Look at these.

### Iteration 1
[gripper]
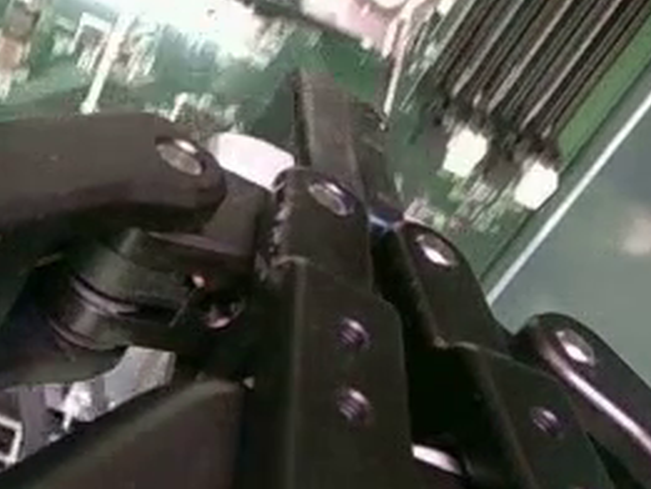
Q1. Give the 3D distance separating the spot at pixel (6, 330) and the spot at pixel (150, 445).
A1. 3.3 centimetres

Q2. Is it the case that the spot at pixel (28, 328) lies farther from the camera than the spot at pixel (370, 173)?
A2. no

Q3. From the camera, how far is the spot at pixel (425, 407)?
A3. 10.7 centimetres


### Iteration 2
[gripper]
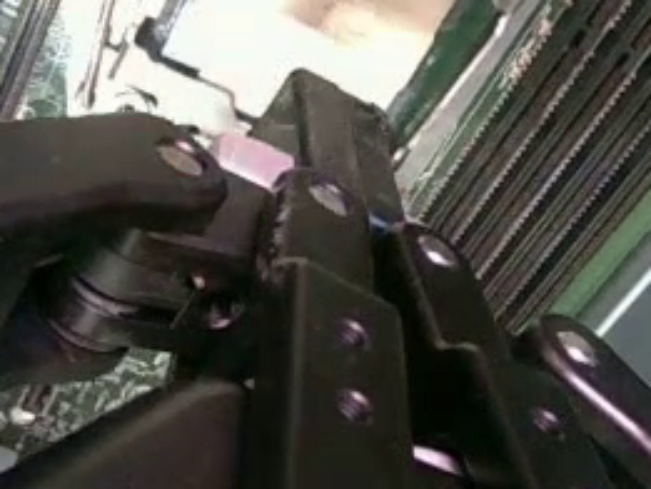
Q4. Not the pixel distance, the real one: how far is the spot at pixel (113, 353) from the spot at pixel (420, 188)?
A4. 11.6 centimetres

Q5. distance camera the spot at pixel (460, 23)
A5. 19.2 centimetres

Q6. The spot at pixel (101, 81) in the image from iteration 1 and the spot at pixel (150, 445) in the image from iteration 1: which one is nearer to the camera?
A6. the spot at pixel (150, 445) in the image from iteration 1

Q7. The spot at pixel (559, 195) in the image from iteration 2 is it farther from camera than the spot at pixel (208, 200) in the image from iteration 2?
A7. yes

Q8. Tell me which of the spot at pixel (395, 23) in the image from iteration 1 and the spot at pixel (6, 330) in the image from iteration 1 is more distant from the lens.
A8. the spot at pixel (395, 23) in the image from iteration 1

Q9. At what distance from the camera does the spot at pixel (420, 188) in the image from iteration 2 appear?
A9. 21.4 centimetres

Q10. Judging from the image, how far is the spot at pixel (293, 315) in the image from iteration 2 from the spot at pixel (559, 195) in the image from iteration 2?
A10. 13.7 centimetres

